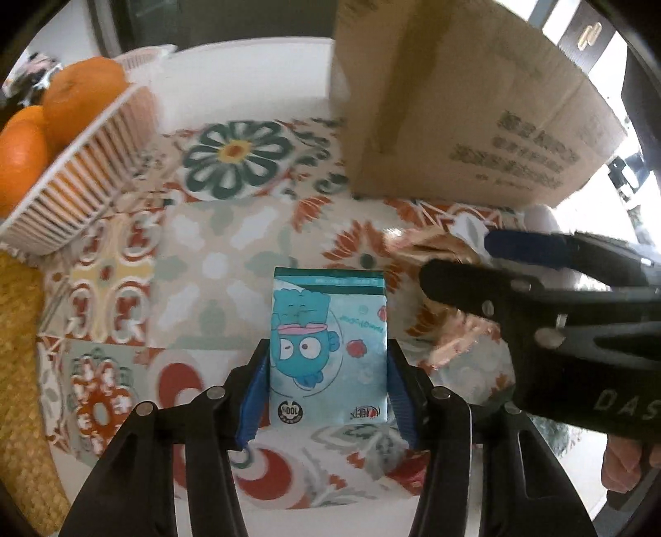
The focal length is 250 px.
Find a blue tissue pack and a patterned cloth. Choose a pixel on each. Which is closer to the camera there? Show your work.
Blue tissue pack: at (329, 331), depth ≈ 10.6 cm
Patterned cloth: at (159, 300), depth ≈ 13.3 cm
Compare the depths: 10.6 < 13.3
Answer: blue tissue pack
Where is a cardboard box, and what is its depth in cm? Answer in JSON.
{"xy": [457, 101], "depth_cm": 8.7}
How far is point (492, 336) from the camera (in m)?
0.151
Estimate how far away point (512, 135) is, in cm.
10.2
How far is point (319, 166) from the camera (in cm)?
17.8
